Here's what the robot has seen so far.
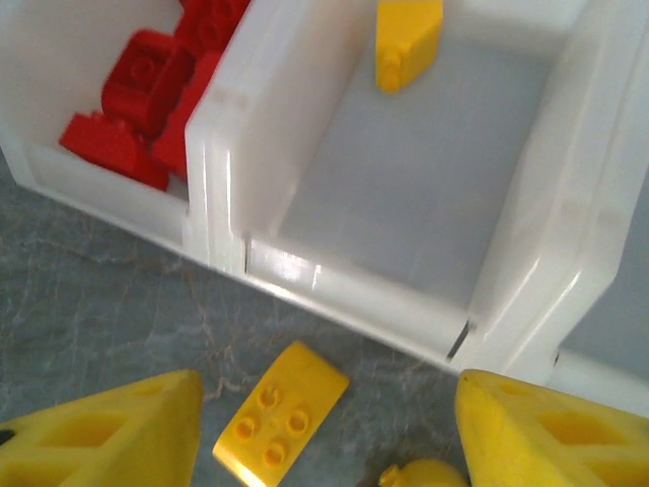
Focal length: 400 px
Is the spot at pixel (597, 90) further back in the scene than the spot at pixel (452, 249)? No
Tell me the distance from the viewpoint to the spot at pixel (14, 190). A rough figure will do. 0.24 meters
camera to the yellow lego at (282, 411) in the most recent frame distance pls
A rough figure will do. 0.17 meters
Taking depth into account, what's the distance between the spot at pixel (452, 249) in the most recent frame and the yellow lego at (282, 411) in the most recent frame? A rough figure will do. 0.11 meters
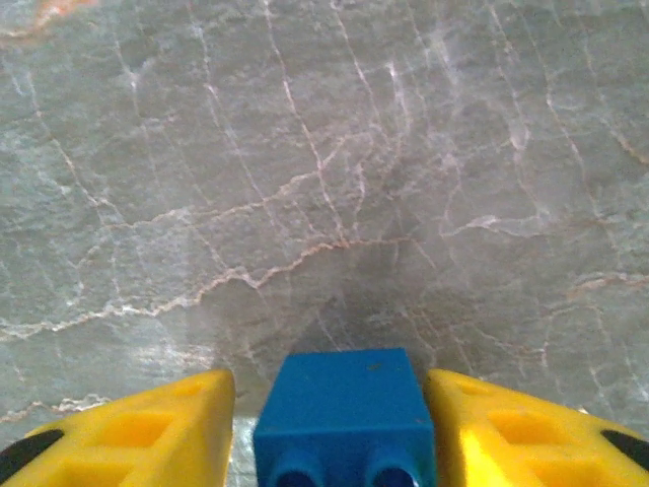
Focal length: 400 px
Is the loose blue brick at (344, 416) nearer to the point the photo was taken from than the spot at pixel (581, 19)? Yes
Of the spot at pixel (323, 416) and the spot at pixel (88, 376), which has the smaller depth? The spot at pixel (323, 416)
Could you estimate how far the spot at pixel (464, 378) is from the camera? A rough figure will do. 0.08 meters
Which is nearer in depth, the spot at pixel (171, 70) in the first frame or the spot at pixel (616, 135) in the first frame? The spot at pixel (616, 135) in the first frame
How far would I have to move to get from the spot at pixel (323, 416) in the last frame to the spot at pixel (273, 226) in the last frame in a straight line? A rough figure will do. 0.05 meters
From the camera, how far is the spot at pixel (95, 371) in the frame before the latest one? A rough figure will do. 0.20 meters
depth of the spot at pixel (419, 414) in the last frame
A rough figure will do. 0.07 meters
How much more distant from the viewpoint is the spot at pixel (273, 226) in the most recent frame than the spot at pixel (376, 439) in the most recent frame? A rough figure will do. 0.04 meters
